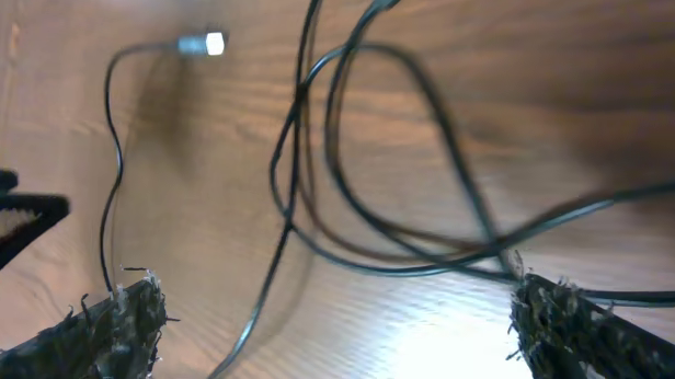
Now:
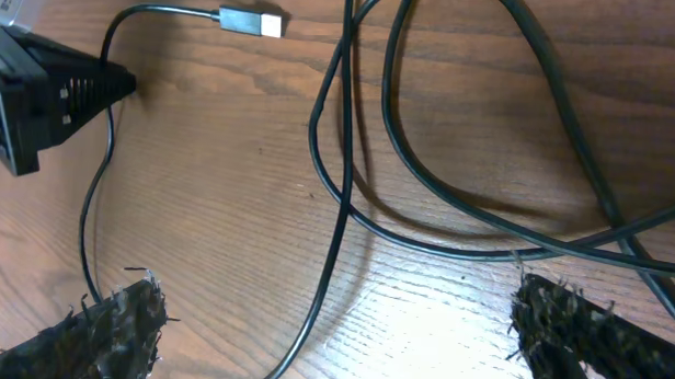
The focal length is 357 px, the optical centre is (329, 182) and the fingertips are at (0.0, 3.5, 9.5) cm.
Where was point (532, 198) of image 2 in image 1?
[433, 225]
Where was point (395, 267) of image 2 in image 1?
[336, 283]
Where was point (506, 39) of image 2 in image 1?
[412, 97]
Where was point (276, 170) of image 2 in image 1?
[253, 203]
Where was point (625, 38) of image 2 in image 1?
[490, 96]
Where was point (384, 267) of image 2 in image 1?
[327, 283]
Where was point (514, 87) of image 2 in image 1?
[419, 134]
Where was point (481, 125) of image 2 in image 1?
[397, 165]
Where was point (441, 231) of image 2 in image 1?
[369, 253]
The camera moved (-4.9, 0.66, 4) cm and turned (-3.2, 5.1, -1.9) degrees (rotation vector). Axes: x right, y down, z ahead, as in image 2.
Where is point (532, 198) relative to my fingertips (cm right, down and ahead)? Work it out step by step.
In image 1: (433, 225)
Lens distortion: small
With the camera's turn undone = (433, 225) rotated by (3.2, -5.1, 1.9) degrees = (398, 207)
Parallax in x = 398 - 532 = -134 px
Pixels from centre = 398 - 329 = 69 px
Depth = (focal length * move right - pixels from centre * move ahead) / parallax = (357 * (-4.9) - 69 * 4) / (-134) = (-1749.3 - 276) / (-134) = -2025.3 / (-134) = 15.1 cm
Right of the camera = (x - centre x) * depth / focal length = (532 - 329) * 15.1 / 357 = 8.6 cm
Down from the camera = (y - centre y) * depth / focal length = (198 - 182) * 15.1 / 357 = 0.7 cm
Offset = (right, down, depth) - fingertips = (8.6, 0.7, 15.1) - (0.0, 3.5, 9.5) = (8.6, -2.8, 5.6) cm
Between the fingers? no
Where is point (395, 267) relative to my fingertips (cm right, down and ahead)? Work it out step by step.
In image 1: (336, 283)
Lens distortion: small
With the camera's turn undone = (336, 283) rotated by (3.2, -5.1, 1.9) degrees = (301, 262)
Parallax in x = 301 - 395 = -94 px
Pixels from centre = 301 - 329 = -28 px
Depth = (focal length * move right - pixels from centre * move ahead) / parallax = (357 * (-4.9) - (-28) * 4) / (-94) = (-1749.3 - (-112)) / (-94) = -1637.3 / (-94) = 17.4 cm
Right of the camera = (x - centre x) * depth / focal length = (395 - 329) * 17.4 / 357 = 3.2 cm
Down from the camera = (y - centre y) * depth / focal length = (267 - 182) * 17.4 / 357 = 4.1 cm
Offset = (right, down, depth) - fingertips = (3.2, 4.1, 17.4) - (0.0, 3.5, 9.5) = (3.2, 0.6, 7.9) cm
Between the fingers? no
